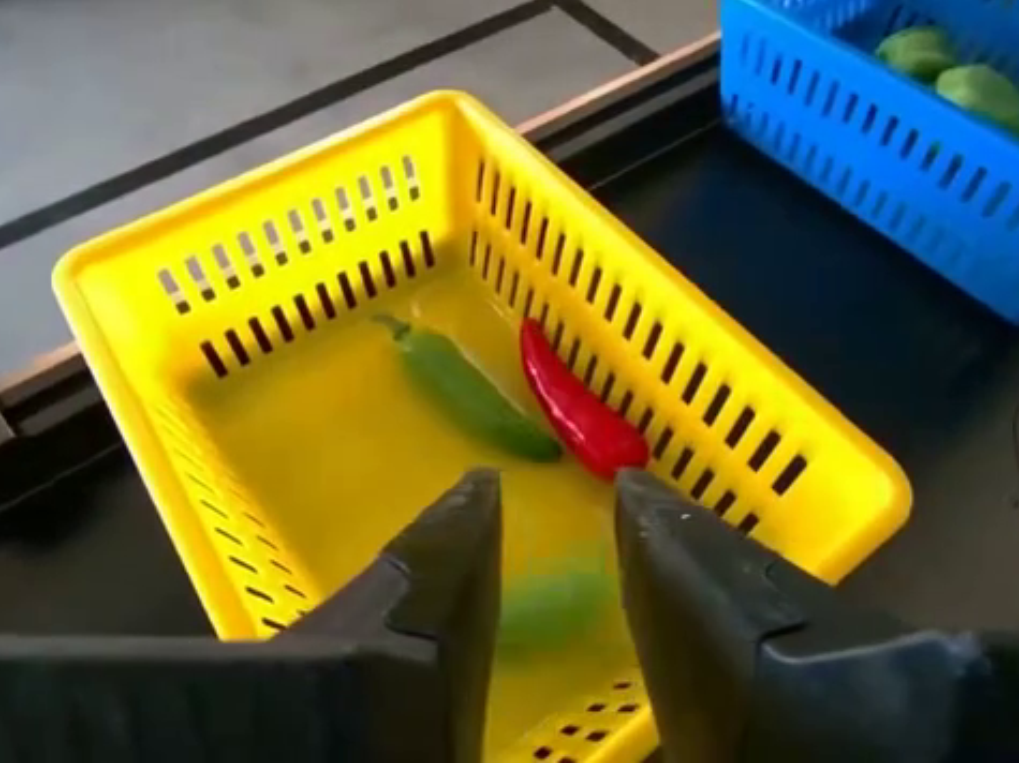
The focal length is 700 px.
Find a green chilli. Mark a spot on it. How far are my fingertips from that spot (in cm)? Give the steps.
Where the fingertips would meet: at (566, 504), depth ~ 11.0 cm
Green chilli: at (460, 393), depth ~ 19.1 cm
Ahead = object depth - fingertip depth = 19.1 - 11.0 = 8.1 cm
Right of the fingertips ~ -2.2 cm
Down from the fingertips ~ -1.6 cm
Distance = sqrt(ahead**2 + right**2 + down**2) = sqrt(8.1**2 + (-2.2)**2 + (-1.6)**2) = 8.5 cm
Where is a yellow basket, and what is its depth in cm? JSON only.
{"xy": [329, 249], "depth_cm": 19.5}
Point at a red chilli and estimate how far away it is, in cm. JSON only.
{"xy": [578, 410], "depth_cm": 18.2}
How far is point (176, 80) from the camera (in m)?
1.79
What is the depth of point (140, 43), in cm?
188.7
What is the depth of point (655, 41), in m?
1.85
